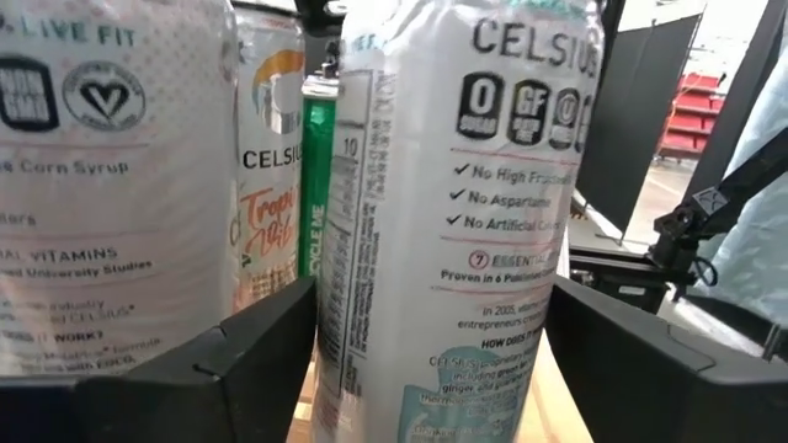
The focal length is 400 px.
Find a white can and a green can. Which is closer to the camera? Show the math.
White can: at (469, 74), depth ≈ 6.7 cm
Green can: at (321, 86), depth ≈ 22.1 cm
Compare the depths: 6.7 < 22.1
Answer: white can
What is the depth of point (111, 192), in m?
0.073
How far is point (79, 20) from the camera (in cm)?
6.3
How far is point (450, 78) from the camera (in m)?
0.067
